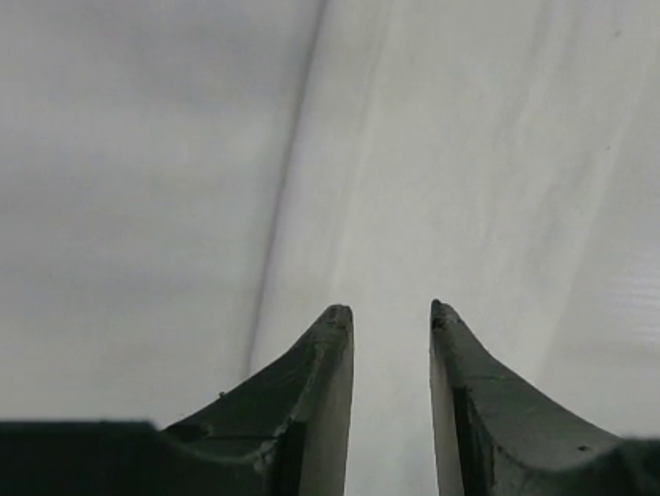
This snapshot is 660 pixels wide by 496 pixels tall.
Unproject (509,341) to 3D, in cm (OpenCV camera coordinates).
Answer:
(7.7, 4.0, 25.8)

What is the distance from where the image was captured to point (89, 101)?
20.4 centimetres

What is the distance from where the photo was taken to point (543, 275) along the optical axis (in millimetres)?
247

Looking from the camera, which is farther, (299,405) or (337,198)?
(337,198)

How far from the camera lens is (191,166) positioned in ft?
0.704

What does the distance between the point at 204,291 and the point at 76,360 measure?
0.056m

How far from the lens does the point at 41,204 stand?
0.707 feet

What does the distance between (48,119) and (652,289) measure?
0.244m

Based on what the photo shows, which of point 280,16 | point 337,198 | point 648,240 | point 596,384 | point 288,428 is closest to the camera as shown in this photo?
point 288,428

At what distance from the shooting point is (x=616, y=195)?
0.776ft

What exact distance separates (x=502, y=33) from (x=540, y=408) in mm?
159

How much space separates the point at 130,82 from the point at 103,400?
0.124m

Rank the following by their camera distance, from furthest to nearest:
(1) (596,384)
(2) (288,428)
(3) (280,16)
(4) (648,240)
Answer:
(1) (596,384)
(4) (648,240)
(3) (280,16)
(2) (288,428)

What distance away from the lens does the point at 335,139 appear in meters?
0.215

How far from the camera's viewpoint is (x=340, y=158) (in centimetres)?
21.8

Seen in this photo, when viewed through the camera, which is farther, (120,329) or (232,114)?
(120,329)

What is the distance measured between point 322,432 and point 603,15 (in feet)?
0.620

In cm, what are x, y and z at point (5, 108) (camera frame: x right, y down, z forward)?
(-10.2, -4.4, 20.3)

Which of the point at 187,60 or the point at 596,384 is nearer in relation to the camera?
the point at 187,60

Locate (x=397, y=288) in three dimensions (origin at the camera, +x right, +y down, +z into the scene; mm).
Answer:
(27, 16, 242)

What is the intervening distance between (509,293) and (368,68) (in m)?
0.108

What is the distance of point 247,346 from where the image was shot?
0.804 ft

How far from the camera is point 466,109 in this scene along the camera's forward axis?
21.6 centimetres
